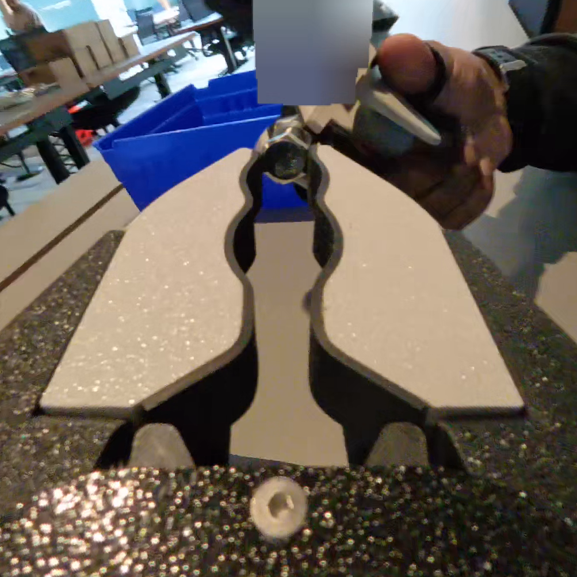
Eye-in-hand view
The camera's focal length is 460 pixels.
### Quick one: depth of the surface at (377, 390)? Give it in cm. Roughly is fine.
7 centimeters

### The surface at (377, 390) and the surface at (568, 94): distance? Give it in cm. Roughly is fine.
33 centimeters

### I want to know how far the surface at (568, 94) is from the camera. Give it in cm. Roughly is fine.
30 centimeters

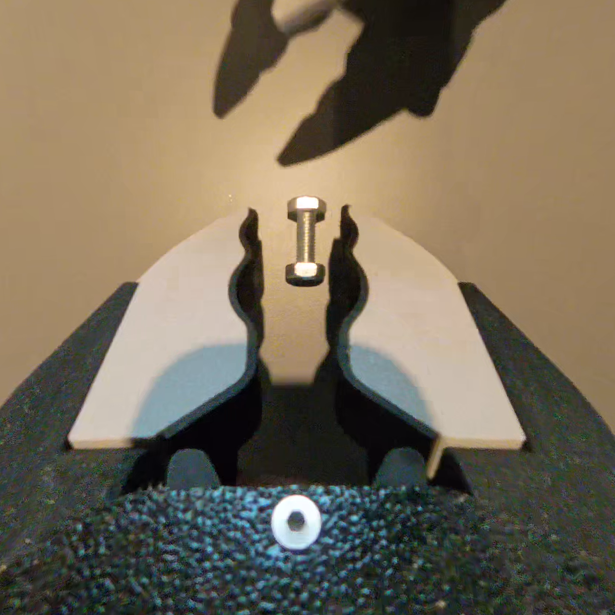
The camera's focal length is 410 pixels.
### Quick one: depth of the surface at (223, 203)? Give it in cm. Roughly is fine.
16 centimeters

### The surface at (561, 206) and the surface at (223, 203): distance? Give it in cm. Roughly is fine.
14 centimeters

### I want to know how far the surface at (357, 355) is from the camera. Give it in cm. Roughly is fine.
8 centimeters

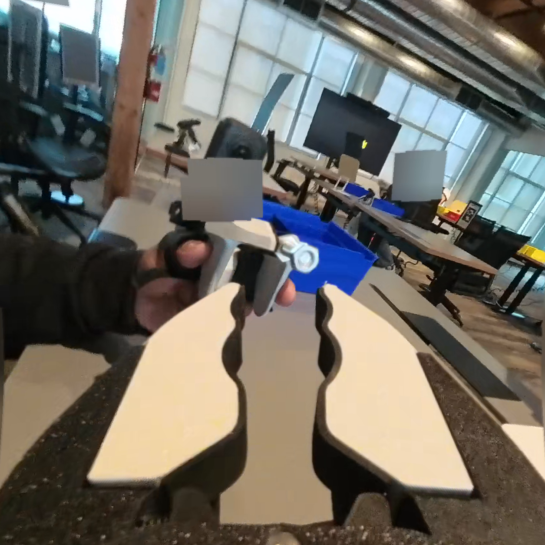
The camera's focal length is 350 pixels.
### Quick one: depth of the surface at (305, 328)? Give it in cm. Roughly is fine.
52 centimeters

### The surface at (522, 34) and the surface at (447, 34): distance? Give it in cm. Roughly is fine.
114 centimeters

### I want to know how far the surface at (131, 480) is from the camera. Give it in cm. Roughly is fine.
6 centimeters

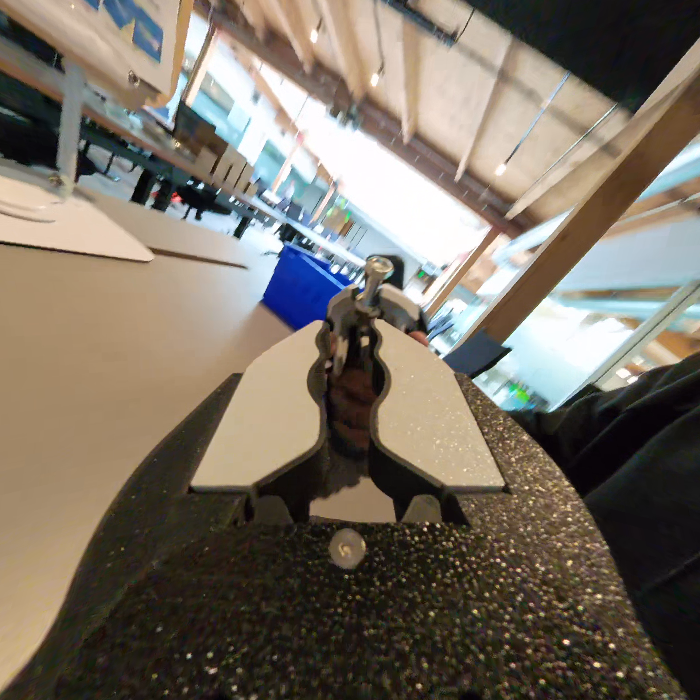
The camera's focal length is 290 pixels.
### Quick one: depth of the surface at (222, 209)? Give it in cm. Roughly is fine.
266 centimeters

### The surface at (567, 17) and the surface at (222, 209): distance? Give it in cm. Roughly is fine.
261 centimeters

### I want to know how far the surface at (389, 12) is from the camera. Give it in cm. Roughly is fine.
355 centimeters

